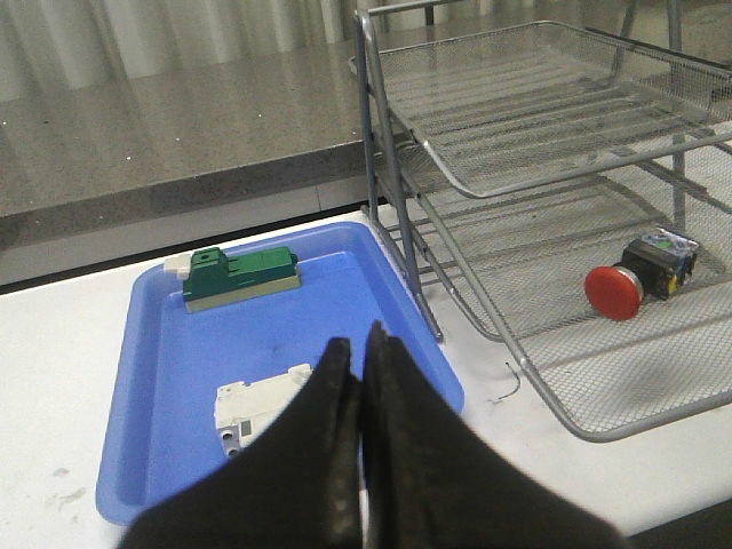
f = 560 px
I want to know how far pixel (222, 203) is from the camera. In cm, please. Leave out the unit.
68.7

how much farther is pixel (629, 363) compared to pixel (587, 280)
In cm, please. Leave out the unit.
7.4

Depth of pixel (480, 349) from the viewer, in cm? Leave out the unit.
48.3

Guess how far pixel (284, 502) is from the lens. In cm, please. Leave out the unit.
6.3

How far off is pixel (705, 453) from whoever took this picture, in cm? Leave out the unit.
37.1

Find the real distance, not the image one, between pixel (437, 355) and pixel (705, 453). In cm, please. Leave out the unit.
18.8

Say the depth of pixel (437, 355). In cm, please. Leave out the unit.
44.2

